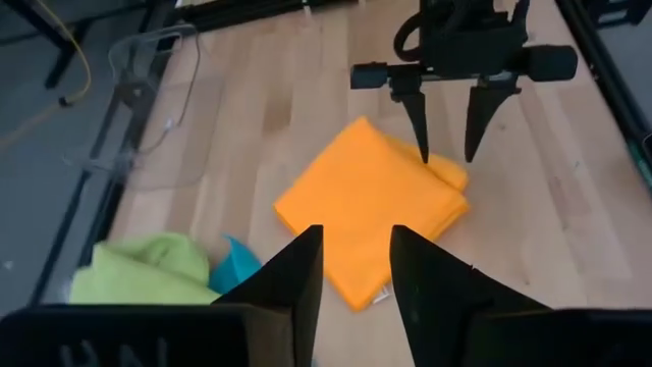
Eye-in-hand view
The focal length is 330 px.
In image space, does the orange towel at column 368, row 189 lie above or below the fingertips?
above
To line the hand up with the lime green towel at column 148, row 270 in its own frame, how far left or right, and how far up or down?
8.7 inches to the left, 6.5 inches down
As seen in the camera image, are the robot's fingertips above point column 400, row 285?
yes
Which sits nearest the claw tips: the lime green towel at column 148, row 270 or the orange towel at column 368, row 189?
the orange towel
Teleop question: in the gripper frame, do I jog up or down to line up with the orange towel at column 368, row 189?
down
